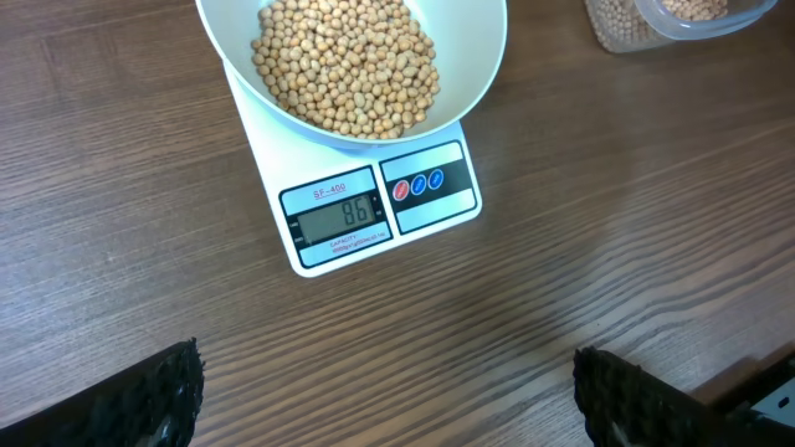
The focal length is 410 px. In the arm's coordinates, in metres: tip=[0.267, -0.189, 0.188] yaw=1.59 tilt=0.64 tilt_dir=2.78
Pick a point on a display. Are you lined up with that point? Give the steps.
Display: pixel (343, 216)
Where the gripper would land if lowered straight down: (322, 306)
Offset right in the picture ≈ 0.011 m
Offset up in the picture ≈ 0.063 m
Picture right, in the arm's axes = (cos(yaw), sin(yaw)) = (cos(1.59), sin(1.59)) = (-0.019, 1.000)
Picture up, in the arm's axes = (-sin(yaw), cos(yaw)) = (-1.000, -0.019)
Move = offset right * picture right + offset up * picture up = 0.011 * (-0.019, 1.000) + 0.063 * (-1.000, -0.019) = (-0.063, 0.010) m
New position = tip + move = (0.267, -0.189) + (-0.063, 0.010) = (0.204, -0.179) m
Distance to move = sqrt((-0.063)^2 + 0.010^2) = 0.064 m
Lined up (within 0.02 m)? 0.064 >= 0.02, so no
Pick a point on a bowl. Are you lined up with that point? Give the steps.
Bowl: pixel (465, 24)
Where the gripper would land if lowered straight down: (322, 306)
Offset right in the picture ≈ 0.080 m
Offset up in the picture ≈ 0.187 m
Picture right, in the arm's axes = (cos(yaw), sin(yaw)) = (cos(1.59), sin(1.59)) = (-0.019, 1.000)
Picture up, in the arm's axes = (-sin(yaw), cos(yaw)) = (-1.000, -0.019)
Move = offset right * picture right + offset up * picture up = 0.080 * (-0.019, 1.000) + 0.187 * (-1.000, -0.019) = (-0.189, 0.076) m
New position = tip + move = (0.267, -0.189) + (-0.189, 0.076) = (0.078, -0.113) m
Distance to move = sqrt((-0.189)^2 + 0.076^2) = 0.204 m
Lined up (within 0.02 m)? 0.204 >= 0.02, so no
